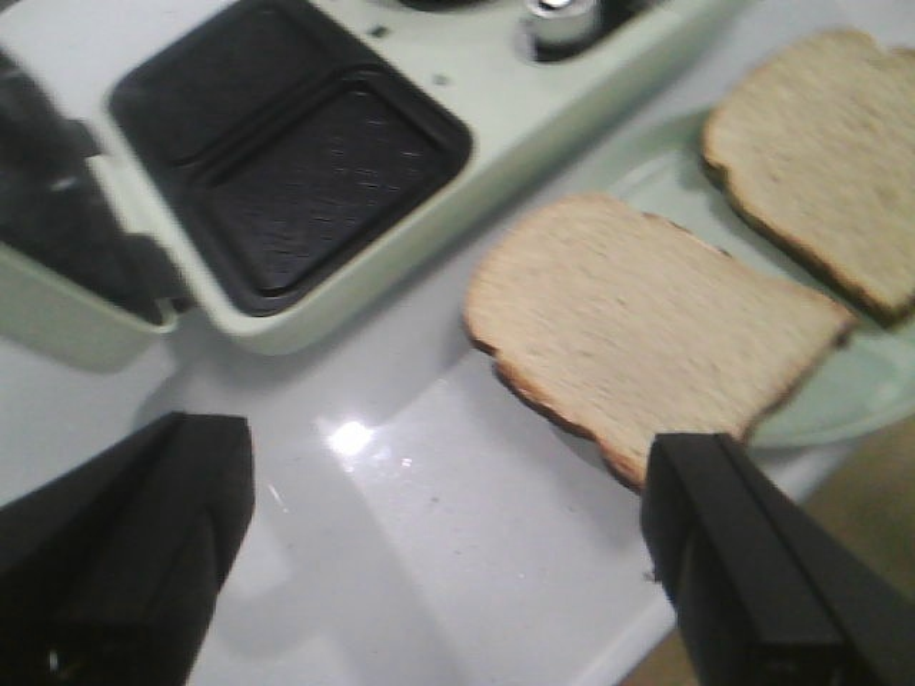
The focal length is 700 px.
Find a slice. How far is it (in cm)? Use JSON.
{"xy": [634, 332], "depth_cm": 29.1}
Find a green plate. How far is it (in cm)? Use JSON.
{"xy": [862, 389], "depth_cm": 27.8}
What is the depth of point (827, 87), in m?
0.325
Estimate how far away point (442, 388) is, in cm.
33.8
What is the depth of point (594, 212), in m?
0.326
